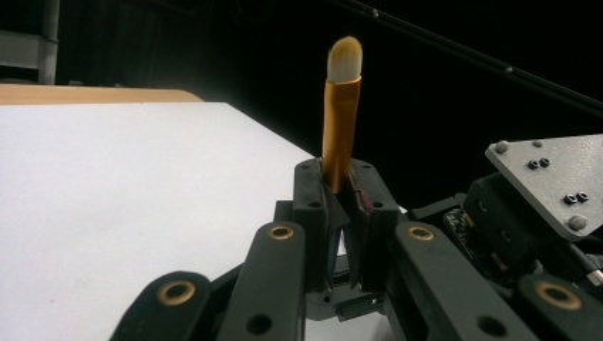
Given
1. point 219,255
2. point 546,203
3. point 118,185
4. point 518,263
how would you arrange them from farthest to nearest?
point 118,185 > point 219,255 > point 518,263 > point 546,203

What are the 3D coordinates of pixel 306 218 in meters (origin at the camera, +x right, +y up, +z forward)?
(0.001, -0.012, 0.080)

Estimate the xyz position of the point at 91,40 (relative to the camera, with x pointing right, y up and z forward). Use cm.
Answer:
(-119.2, 74.1, 173.6)

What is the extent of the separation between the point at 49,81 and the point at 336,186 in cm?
180.5

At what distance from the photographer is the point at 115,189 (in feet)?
0.913

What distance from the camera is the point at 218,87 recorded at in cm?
133.8

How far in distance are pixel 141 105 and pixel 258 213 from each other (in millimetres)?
257

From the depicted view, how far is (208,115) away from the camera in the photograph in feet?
1.737

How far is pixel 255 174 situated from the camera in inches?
16.51

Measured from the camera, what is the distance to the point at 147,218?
0.265 metres

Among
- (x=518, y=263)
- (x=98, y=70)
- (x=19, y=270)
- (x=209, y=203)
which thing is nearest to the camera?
(x=518, y=263)

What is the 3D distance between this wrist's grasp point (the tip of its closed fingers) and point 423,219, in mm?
103

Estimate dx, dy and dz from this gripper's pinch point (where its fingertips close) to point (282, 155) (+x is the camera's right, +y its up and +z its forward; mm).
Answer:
(-42, 33, 402)

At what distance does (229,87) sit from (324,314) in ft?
4.090

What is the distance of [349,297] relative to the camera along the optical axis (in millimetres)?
147

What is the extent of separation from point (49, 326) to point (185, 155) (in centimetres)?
24.1

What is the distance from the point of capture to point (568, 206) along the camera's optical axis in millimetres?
136

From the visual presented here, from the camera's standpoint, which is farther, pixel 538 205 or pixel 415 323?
pixel 538 205

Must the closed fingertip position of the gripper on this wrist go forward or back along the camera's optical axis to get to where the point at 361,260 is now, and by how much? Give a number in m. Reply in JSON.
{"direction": "back", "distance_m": 0.032}

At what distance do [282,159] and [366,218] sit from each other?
0.425 metres

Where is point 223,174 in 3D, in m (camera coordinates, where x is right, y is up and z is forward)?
(-0.097, -0.004, 0.385)

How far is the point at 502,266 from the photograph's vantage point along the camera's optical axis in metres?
0.164

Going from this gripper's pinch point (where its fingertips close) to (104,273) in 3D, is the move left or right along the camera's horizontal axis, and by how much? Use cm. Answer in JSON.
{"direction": "left", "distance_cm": 14.2}

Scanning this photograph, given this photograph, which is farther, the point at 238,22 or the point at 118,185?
the point at 238,22

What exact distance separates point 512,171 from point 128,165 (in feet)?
1.077

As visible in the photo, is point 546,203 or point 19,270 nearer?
point 546,203

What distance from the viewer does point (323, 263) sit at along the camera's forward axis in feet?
0.264
